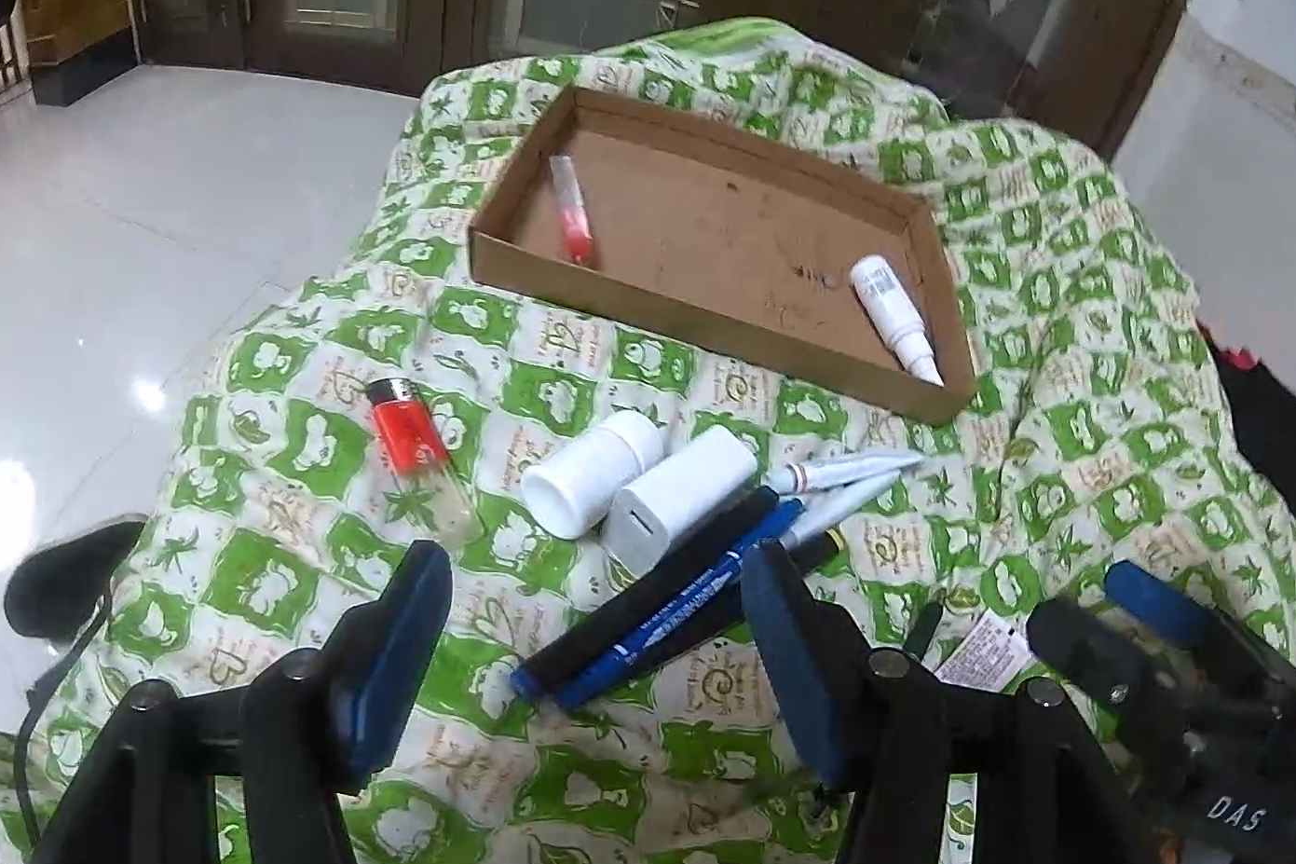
Estimate how far from the lens the red lighter near [419, 457] is. Answer: 22.4 centimetres.
Estimate how far from the lens the red-tipped tube near [573, 210] is. Answer: 31.4 centimetres.
Estimate how far from the lens the white pill bottle near [592, 475] is. Answer: 21.6 centimetres.
Estimate how far from the lens the cloth near [624, 816] is. Answer: 15.4 centimetres.
Estimate how far from the lens the white charger block near [680, 499] is. Answer: 20.9 centimetres.
Estimate how far from the lens the shallow cardboard tray near [922, 214] is. Answer: 38.6 centimetres.
